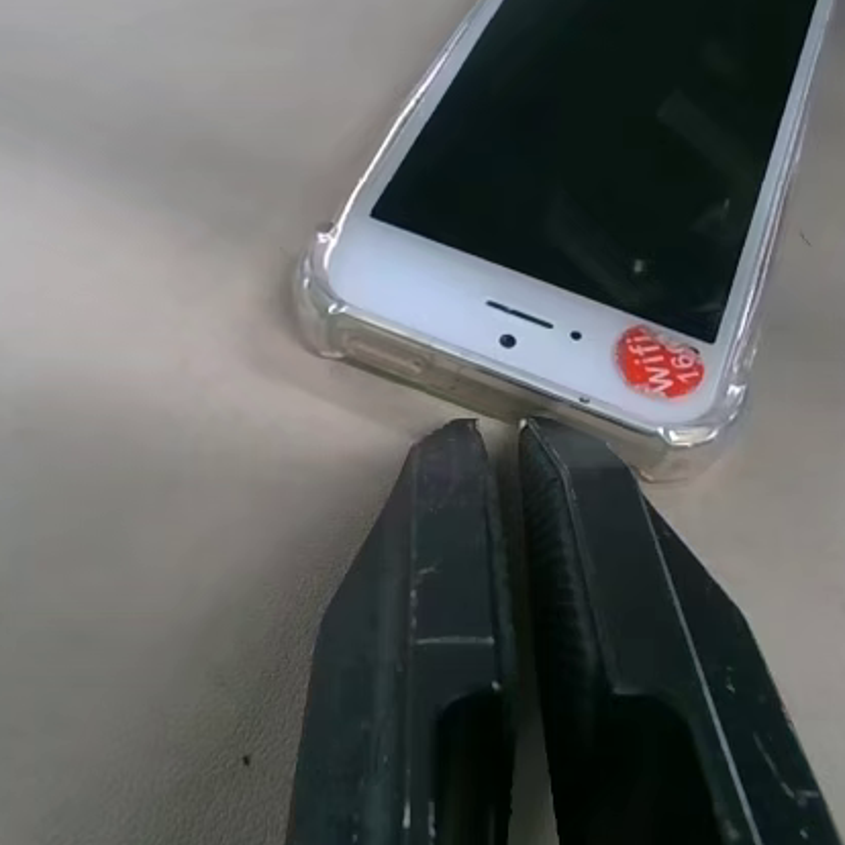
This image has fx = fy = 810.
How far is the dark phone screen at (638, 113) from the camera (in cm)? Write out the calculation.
True span ~ 4.9 cm
Edge pixels: (469, 51), (766, 160)
Span in the image = sqrt((766 - 469)**2 + (160 - 51)**2) = 316 px
Depth = focal length * true span / span in the image = 810 * 4.9 / 316 = 12.6 cm
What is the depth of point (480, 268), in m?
0.108
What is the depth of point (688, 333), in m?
0.106
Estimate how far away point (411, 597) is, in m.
0.065
